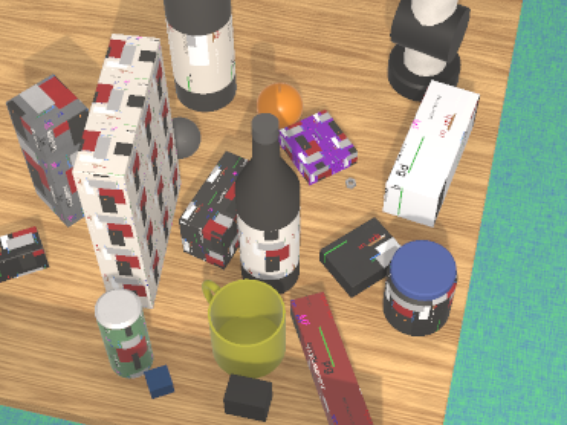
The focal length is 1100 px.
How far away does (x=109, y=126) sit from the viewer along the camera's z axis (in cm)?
120.3

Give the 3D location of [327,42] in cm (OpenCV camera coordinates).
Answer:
(6.7, -25.5, 165.5)

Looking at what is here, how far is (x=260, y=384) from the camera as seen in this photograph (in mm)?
1291

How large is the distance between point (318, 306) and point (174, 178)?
0.879 ft

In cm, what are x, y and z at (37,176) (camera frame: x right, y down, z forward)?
(-31.8, -4.6, 143.7)

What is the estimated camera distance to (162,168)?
1.371 metres

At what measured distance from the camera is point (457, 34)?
1.503 m

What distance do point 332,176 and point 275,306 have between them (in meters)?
0.253

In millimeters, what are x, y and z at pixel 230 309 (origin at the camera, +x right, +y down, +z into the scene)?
(-66, 120, 1364)

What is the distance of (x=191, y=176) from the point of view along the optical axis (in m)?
1.516

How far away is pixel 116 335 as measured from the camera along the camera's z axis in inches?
49.11

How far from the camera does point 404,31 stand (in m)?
1.506

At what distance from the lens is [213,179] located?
1.418 metres

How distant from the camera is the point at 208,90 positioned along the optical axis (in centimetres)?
154.3
